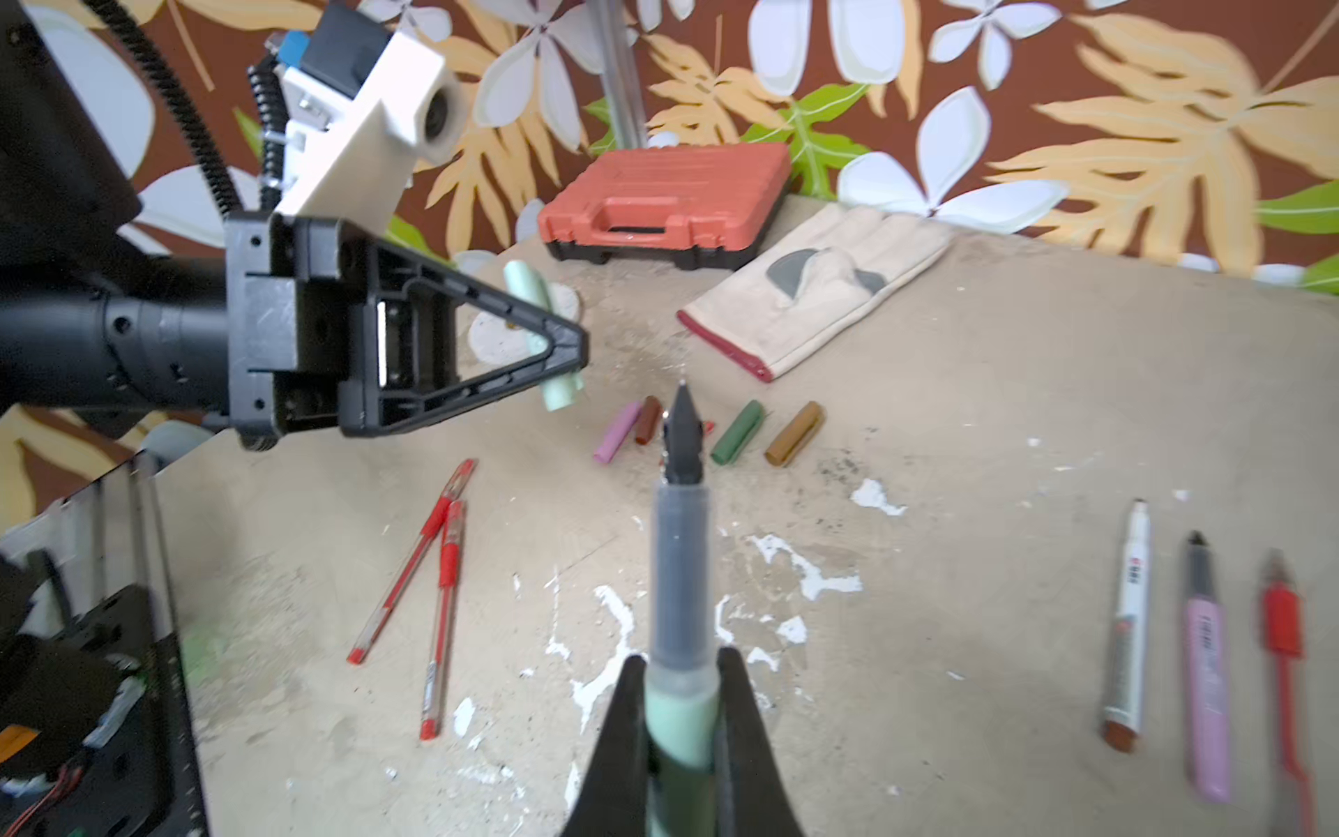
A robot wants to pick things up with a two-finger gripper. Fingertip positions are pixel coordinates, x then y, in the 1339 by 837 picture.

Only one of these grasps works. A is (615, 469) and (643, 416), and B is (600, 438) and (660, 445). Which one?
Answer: B

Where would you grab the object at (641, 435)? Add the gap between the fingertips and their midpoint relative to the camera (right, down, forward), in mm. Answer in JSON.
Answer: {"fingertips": [[607, 426], [662, 444]], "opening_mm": 52, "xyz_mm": [-26, 13, 373]}

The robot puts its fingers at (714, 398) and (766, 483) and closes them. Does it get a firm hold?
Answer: No

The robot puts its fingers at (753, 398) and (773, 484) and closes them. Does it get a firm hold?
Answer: No

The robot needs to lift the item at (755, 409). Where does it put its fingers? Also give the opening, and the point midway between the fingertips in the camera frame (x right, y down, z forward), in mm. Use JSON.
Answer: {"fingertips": [[712, 485], [762, 394]], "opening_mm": 89, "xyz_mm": [54, 14, 351]}

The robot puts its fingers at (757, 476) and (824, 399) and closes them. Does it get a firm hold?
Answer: Yes

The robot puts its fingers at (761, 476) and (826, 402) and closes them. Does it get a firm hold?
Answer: Yes

